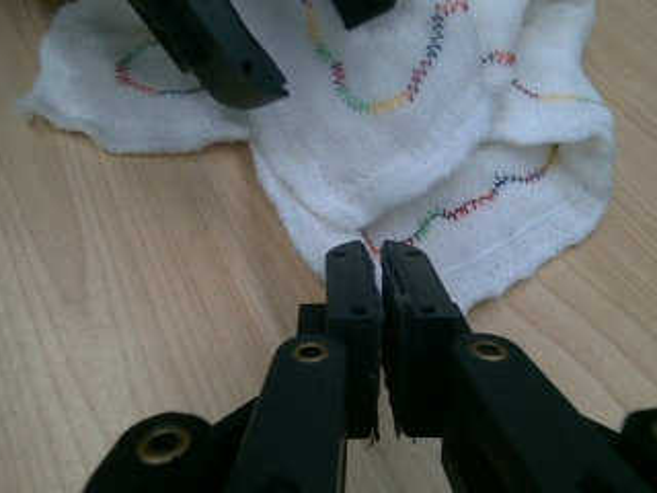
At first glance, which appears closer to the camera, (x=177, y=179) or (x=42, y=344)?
(x=42, y=344)

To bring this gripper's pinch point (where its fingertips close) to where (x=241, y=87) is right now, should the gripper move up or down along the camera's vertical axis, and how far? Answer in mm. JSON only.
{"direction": "up", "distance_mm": 45}

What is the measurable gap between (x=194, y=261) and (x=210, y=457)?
83 mm

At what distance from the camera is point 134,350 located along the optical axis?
0.381ft

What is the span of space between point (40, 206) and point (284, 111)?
3.09 inches

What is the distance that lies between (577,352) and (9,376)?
15.2 cm

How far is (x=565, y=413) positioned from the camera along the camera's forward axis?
0.175 feet

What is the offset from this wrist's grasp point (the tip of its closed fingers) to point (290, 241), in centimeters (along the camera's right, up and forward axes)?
(-2.2, 0.8, 2.4)

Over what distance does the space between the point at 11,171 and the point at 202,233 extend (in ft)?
0.208

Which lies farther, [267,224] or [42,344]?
[267,224]

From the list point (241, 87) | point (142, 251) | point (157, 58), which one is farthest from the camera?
point (157, 58)

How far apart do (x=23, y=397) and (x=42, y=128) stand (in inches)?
3.46

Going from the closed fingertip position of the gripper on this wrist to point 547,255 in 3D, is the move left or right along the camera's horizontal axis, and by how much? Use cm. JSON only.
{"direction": "right", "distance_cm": 5.9}

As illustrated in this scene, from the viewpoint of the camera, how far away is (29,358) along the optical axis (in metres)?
0.113

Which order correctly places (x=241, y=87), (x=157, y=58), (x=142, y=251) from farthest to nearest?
(x=157, y=58) > (x=142, y=251) > (x=241, y=87)

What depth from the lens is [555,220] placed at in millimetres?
147

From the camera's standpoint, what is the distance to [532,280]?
5.44 inches

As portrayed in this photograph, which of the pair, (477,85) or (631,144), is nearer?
(477,85)

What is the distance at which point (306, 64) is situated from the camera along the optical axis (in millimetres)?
138

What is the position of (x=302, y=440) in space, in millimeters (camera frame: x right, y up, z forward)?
(-3, -22, 51)

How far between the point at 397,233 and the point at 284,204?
0.122ft

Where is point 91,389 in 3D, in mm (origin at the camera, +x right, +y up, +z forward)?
(-58, -35, 110)

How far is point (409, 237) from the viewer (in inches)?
4.72

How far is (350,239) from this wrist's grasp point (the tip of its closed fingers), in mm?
11

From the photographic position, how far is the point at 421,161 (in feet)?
0.408

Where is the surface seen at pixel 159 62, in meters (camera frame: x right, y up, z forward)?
(-0.060, 0.065, 0.158)

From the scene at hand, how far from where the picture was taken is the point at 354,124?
5.21 inches
